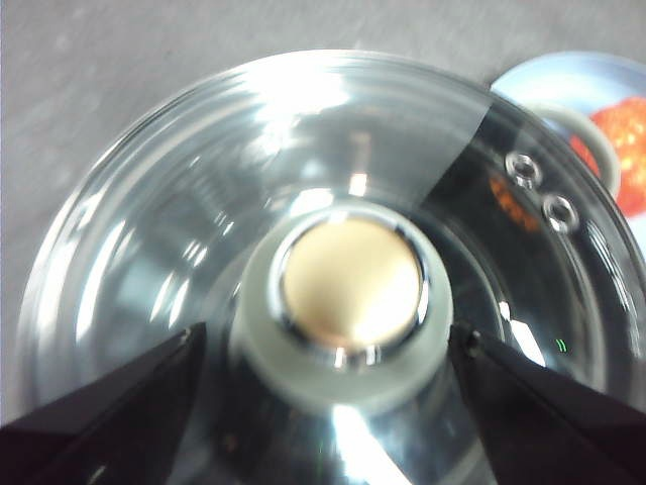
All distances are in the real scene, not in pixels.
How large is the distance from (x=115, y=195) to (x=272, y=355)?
108 mm

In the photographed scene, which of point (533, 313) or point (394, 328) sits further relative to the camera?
point (533, 313)

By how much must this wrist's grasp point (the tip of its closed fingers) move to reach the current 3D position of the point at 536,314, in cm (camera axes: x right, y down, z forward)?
(9.1, 0.5, 7.1)

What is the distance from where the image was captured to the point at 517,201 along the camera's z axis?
0.678 feet

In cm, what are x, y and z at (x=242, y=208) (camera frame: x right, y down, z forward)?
(-4.7, -1.8, 24.4)

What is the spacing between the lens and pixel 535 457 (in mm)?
91

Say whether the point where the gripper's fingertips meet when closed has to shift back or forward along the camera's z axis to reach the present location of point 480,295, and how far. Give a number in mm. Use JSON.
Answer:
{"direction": "forward", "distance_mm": 90}

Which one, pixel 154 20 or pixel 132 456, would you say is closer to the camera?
pixel 132 456

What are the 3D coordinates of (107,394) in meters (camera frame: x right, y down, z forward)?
(-0.043, 0.029, 0.089)

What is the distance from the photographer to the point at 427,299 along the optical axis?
0.129m

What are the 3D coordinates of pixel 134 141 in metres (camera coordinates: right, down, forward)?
(-0.085, -0.044, 0.200)

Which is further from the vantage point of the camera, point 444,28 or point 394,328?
point 444,28

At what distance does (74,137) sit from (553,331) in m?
0.352

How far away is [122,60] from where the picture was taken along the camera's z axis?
37.6 centimetres

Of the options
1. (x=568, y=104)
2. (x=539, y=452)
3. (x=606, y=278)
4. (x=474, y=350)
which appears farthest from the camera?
(x=568, y=104)

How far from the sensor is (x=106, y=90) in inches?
14.43

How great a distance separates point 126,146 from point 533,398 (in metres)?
0.183

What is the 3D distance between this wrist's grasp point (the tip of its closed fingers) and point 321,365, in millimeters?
9

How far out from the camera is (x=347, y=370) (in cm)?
12.9

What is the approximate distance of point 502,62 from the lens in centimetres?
37.9

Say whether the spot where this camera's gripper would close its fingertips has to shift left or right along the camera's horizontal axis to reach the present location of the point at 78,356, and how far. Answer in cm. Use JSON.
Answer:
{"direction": "left", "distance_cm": 10.2}

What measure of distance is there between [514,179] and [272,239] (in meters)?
0.121

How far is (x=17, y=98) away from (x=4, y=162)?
0.056 m

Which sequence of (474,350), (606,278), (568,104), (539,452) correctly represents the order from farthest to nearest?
(568,104) → (606,278) → (474,350) → (539,452)

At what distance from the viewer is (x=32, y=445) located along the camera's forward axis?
2.56 inches

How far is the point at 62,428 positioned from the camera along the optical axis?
76mm
